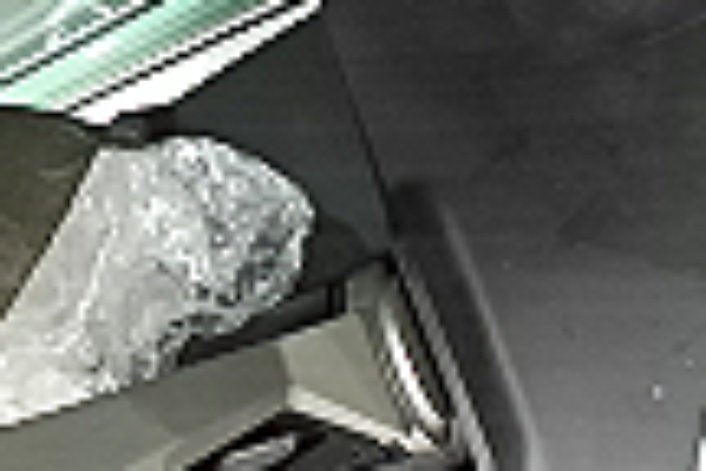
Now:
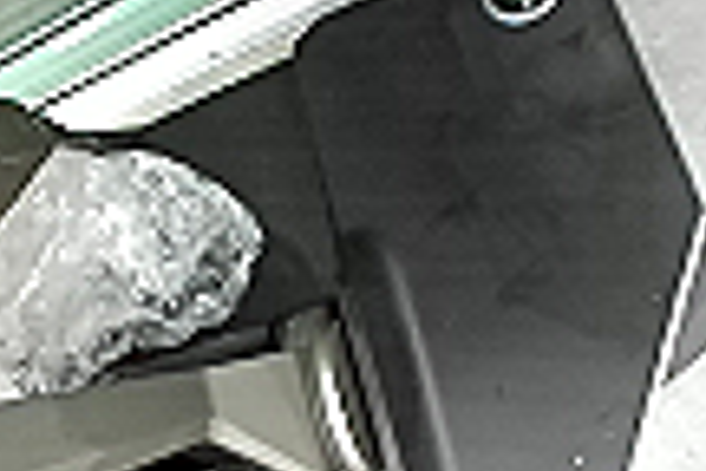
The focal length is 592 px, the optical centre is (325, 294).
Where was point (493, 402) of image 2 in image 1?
[562, 344]
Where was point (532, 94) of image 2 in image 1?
[579, 17]
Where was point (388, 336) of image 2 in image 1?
[448, 288]
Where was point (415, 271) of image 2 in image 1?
[469, 219]
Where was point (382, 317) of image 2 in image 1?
[439, 269]
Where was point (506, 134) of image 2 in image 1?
[553, 63]
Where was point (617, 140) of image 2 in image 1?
[676, 56]
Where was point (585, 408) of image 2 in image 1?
[659, 342]
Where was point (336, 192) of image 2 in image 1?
[379, 146]
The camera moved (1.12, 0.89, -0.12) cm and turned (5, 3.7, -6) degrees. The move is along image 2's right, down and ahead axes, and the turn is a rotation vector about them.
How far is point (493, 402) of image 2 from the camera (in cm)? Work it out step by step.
Match in image 1: (562, 344)
Lens distortion: small
Corrected for the turn = (562, 344) rotated by (-5, -3.7, 6) degrees = (512, 417)
Shift in x = 512 - 493 = 19 px
Pixels from centre = 512 - 325 = 187 px
Depth = (focal length · move right - pixels from centre · move ahead) / shift = (592 · 1.12 - 187 · (-0.12)) / 19 = (663.04 - (-22.44)) / 19 = 685.48 / 19 = 36.1 cm
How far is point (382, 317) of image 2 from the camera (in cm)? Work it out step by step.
Match in image 1: (439, 269)
Lens distortion: small
Corrected for the turn = (439, 269) rotated by (-5, -3.7, 6) degrees = (399, 331)
Shift in x = 399 - 382 = 17 px
Pixels from centre = 399 - 325 = 74 px
Depth = (focal length · move right - pixels from centre · move ahead) / shift = (592 · 1.12 - 74 · (-0.12)) / 17 = (663.04 - (-8.88)) / 17 = 671.92 / 17 = 39.5 cm
